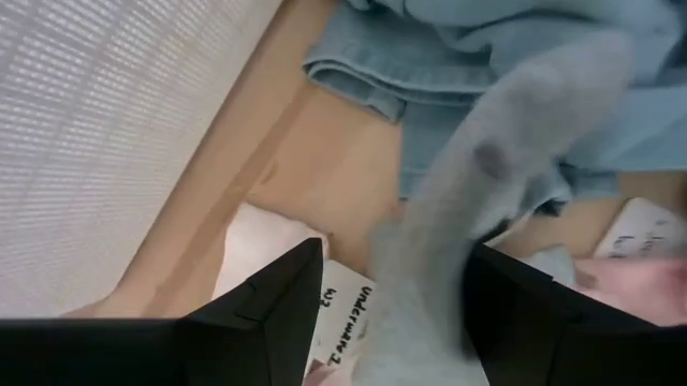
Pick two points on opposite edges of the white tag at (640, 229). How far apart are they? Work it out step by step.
True size ~ 3.0 cm
Edges: (640, 198), (640, 255)
Apparent size = 255 - 198 = 57 px
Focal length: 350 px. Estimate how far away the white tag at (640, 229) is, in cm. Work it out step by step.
Depth = focal length * true size / apparent size = 350 * 3.0 / 57 = 18.4 cm
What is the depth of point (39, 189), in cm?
13.9
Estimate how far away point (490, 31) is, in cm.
16.4
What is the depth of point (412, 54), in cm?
19.5
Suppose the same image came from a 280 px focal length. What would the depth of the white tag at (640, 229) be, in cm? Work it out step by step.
Depth = focal length * true size / apparent size = 280 * 3.0 / 57 = 14.7 cm
